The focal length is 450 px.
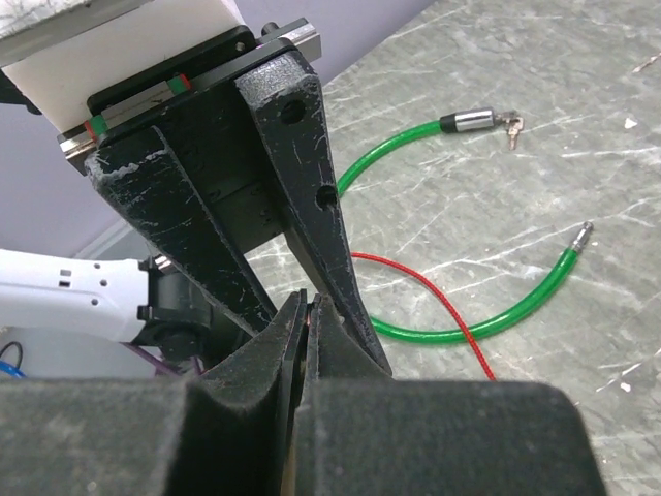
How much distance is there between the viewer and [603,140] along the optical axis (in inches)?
17.75

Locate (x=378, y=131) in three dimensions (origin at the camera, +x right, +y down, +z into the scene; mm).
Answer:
(61, -148, 571)

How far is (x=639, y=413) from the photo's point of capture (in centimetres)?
35.0

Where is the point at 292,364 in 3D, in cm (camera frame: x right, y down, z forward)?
(-0.7, 2.3, 8.7)

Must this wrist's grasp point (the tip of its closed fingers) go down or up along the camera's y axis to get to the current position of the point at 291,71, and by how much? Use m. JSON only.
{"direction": "up", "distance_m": 0.065}

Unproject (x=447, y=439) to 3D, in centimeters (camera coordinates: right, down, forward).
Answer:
(0.8, 1.3, 3.1)

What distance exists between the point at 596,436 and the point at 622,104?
12.86 inches

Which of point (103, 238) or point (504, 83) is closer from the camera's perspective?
point (504, 83)

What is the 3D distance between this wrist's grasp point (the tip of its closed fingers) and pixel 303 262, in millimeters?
20

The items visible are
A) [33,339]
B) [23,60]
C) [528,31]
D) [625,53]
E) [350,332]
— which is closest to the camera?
[23,60]

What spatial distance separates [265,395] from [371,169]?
19.81 inches

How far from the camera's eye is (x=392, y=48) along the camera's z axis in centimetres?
62.3

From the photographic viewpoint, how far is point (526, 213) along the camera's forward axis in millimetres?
452

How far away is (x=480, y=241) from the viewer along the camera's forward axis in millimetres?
459

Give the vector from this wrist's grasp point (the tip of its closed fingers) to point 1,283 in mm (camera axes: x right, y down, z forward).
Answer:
(-244, 9, 187)

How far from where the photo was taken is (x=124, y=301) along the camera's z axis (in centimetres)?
38.7

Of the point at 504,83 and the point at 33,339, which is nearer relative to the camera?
the point at 504,83

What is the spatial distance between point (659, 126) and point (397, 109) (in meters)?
0.28

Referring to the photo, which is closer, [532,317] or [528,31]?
[532,317]

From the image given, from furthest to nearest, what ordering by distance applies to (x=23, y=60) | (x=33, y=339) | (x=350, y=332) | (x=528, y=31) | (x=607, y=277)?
(x=33, y=339) > (x=528, y=31) > (x=607, y=277) > (x=350, y=332) > (x=23, y=60)

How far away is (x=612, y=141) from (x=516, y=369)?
0.819 ft

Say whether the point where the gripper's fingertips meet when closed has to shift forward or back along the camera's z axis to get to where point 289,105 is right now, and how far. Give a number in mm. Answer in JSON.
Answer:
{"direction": "back", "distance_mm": 27}

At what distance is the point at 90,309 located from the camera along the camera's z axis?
14.65 inches

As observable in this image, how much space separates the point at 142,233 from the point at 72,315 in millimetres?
300

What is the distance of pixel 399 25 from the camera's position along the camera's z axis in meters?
0.65

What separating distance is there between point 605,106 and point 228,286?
480mm

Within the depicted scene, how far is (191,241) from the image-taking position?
0.427 feet
